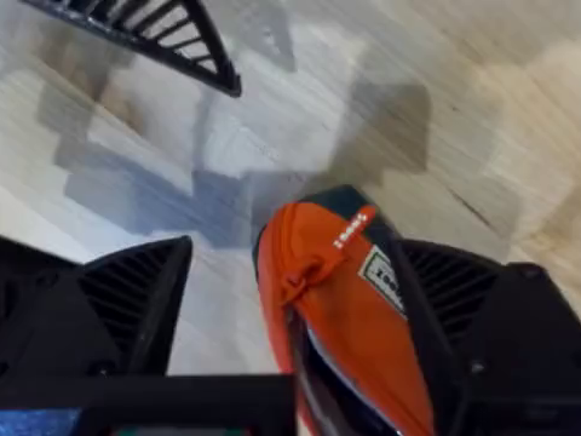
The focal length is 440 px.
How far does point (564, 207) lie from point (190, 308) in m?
0.24

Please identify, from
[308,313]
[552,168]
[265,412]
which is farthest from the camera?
[552,168]

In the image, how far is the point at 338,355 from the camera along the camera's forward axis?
6.92 inches

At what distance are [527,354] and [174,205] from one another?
0.21 m

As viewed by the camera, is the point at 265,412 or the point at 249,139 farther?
the point at 249,139

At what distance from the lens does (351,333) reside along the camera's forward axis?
185mm

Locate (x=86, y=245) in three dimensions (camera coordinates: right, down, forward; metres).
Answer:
(-0.137, 0.018, 0.295)

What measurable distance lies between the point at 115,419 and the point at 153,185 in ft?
0.64

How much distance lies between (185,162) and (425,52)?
0.482ft

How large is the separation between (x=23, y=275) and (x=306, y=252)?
0.371ft

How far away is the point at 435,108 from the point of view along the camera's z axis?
0.23 metres

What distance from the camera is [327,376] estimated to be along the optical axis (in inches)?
7.32

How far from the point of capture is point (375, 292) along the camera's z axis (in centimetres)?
20.9

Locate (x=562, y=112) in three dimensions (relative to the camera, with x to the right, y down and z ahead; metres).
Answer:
(0.139, -0.054, 0.228)

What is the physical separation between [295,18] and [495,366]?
190mm

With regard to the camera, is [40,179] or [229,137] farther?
[40,179]

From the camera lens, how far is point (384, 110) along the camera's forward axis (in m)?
0.24

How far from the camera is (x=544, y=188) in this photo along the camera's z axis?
9.55 inches

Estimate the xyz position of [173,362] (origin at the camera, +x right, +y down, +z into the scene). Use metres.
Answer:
(-0.085, 0.105, 0.321)

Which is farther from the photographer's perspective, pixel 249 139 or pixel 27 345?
pixel 249 139

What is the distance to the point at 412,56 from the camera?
228 mm

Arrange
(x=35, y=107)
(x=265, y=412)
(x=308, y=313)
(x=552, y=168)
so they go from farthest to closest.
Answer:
(x=35, y=107), (x=552, y=168), (x=308, y=313), (x=265, y=412)

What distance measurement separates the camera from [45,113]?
0.871ft
